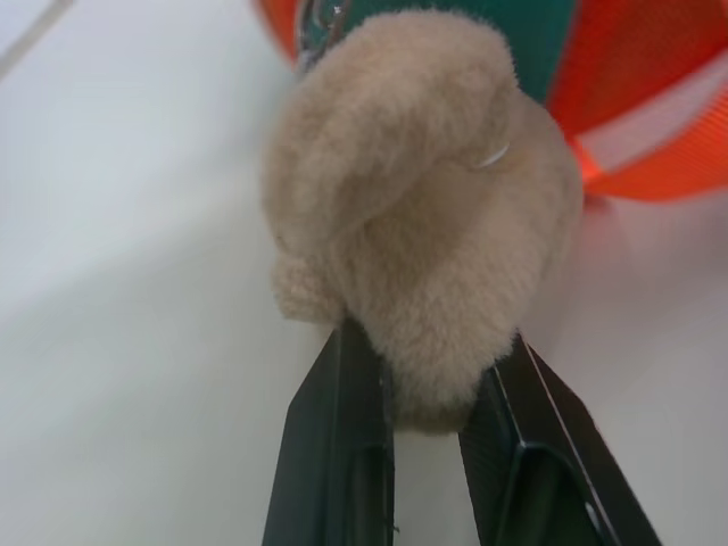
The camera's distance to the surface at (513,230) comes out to 7.1 cm.
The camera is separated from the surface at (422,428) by 7.1 cm.
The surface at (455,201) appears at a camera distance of 6.9 cm.
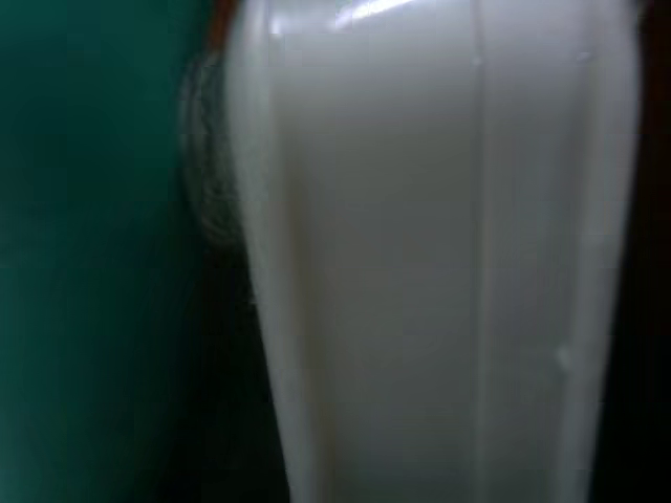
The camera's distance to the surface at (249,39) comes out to 5.2 cm.
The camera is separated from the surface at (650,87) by 5.4 cm.
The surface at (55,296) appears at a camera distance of 4.4 cm.
